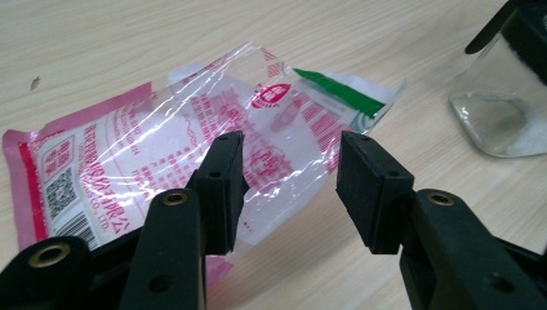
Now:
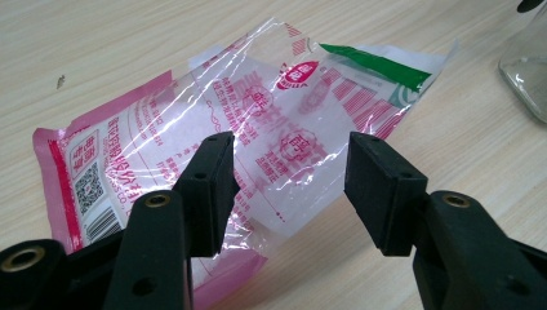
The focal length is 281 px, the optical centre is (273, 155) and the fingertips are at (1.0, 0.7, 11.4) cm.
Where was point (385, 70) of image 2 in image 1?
[348, 97]
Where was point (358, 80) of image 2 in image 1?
[324, 104]
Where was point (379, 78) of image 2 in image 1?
[343, 104]
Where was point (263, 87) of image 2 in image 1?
[239, 104]
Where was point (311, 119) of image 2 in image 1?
[281, 137]
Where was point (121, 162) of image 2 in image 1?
[97, 168]
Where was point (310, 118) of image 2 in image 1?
[280, 136]
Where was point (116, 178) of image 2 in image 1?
[91, 184]
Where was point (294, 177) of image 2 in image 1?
[262, 190]
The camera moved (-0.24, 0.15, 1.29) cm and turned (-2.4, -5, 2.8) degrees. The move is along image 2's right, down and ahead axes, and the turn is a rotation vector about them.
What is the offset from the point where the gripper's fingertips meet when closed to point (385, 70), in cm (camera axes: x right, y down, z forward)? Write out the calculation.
Same point in image 1: (348, 97)
Lens distortion: small
With the camera's turn undone = (348, 97) rotated by (2.4, 5, -2.8) degrees = (372, 78)
Disparity in x = 372 − 385 = -13 px
Pixels from centre = 372 − 273 = 99 px
Depth = (focal length × move right − pixels from centre × move ahead) ÷ disparity = (281 × (-0.24) − 99 × 1.29) ÷ (-13) = (-67.44 − 127.71) ÷ (-13) = -195.15 ÷ (-13) = 15.0 cm
Right of the camera = (x − centre x) × depth ÷ focal length = (385 − 273) × 15.0 ÷ 281 = 6.0 cm
Down from the camera = (y − centre y) × depth ÷ focal length = (70 − 155) × 15.0 ÷ 281 = -4.5 cm
Offset = (right, down, depth) − fingertips = (6.0, -4.5, 15.0) − (1.0, 0.7, 11.4) = (5.0, -5.2, 3.6) cm
If I closed now, would that point be between the fingertips? no
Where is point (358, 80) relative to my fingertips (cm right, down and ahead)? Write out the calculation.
Same point in image 1: (324, 104)
Lens distortion: small
With the camera's turn undone = (324, 104) rotated by (2.4, 5, -2.8) degrees = (347, 87)
Disparity in x = 347 − 358 = -11 px
Pixels from centre = 347 − 273 = 74 px
Depth = (focal length × move right − pixels from centre × move ahead) ÷ disparity = (281 × (-0.24) − 74 × 1.29) ÷ (-11) = (-67.44 − 95.46) ÷ (-11) = -162.9 ÷ (-11) = 14.8 cm
Right of the camera = (x − centre x) × depth ÷ focal length = (358 − 273) × 14.8 ÷ 281 = 4.5 cm
Down from the camera = (y − centre y) × depth ÷ focal length = (80 − 155) × 14.8 ÷ 281 = -4.0 cm
Offset = (right, down, depth) − fingertips = (4.5, -4.0, 14.8) − (1.0, 0.7, 11.4) = (3.5, -4.7, 3.4) cm
If I closed now, would that point be between the fingertips? no
